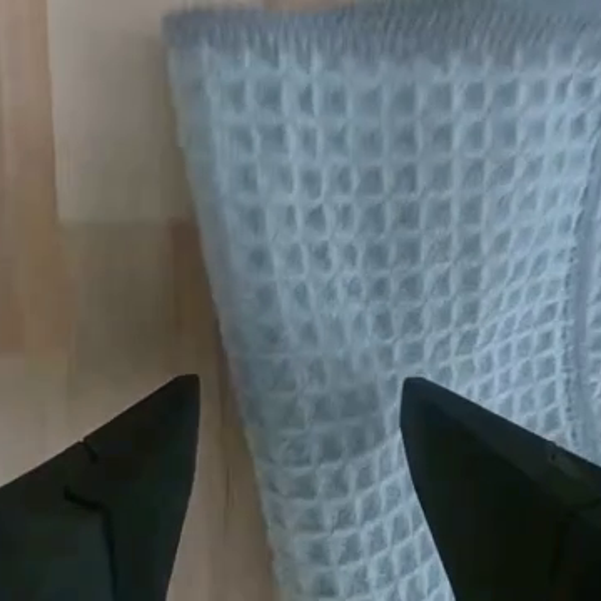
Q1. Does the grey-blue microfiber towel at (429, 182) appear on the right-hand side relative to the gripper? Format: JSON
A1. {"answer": true}

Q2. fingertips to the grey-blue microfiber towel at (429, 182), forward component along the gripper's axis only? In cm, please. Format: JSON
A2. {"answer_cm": 2.5}

